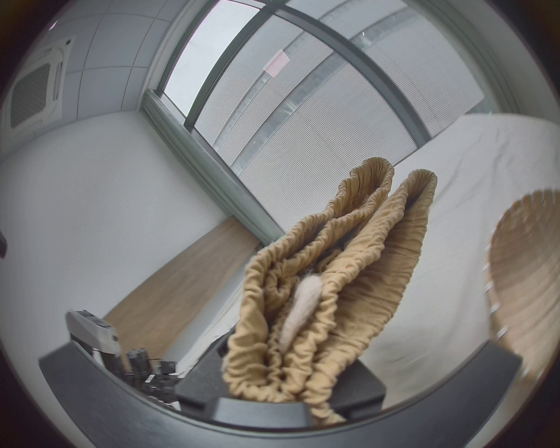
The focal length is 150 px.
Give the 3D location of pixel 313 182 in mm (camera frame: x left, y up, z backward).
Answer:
(-273, 344, -1182)

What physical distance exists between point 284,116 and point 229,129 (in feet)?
1.861

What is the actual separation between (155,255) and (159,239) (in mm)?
132

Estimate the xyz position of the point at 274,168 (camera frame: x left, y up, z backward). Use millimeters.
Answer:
(44, 485, -1265)

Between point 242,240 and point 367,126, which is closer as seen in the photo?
point 367,126

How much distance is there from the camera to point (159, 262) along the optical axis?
2.812 ft

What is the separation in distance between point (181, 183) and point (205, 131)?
605 mm

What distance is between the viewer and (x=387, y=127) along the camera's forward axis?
78.9cm

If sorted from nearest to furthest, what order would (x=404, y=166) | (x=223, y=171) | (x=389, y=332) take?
(x=389, y=332) < (x=404, y=166) < (x=223, y=171)

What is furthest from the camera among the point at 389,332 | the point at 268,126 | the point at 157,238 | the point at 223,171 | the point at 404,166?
the point at 223,171

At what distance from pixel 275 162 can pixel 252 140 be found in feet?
0.968

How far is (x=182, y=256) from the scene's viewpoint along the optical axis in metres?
0.967

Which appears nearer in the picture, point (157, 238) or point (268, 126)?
point (157, 238)

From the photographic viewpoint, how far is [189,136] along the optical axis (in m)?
1.218

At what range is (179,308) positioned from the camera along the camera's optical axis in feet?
2.526

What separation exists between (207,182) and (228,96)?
839mm

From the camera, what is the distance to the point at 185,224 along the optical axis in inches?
45.02

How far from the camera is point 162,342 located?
0.585m

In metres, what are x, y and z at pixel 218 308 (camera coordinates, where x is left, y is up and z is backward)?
(0.439, -0.601, -0.949)

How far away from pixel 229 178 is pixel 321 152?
828mm

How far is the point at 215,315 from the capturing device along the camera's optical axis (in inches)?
35.16

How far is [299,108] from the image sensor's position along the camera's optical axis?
0.949 metres

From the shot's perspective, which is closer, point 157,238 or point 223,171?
point 157,238
